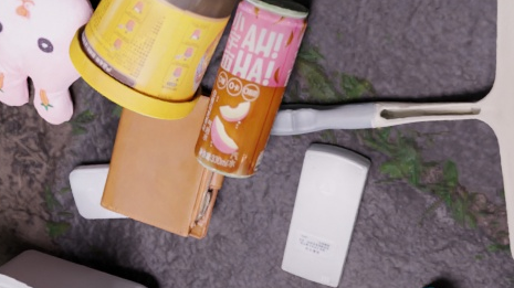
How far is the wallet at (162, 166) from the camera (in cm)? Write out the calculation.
Edges: (200, 95), (200, 238)
Real size ≈ 13.0 cm
Apparent size = 238 − 95 = 143 px
Focal length ≈ 1010 px
Distance = focal length × real size / apparent size = 1010 × 13.0 / 143 = 91.8 cm
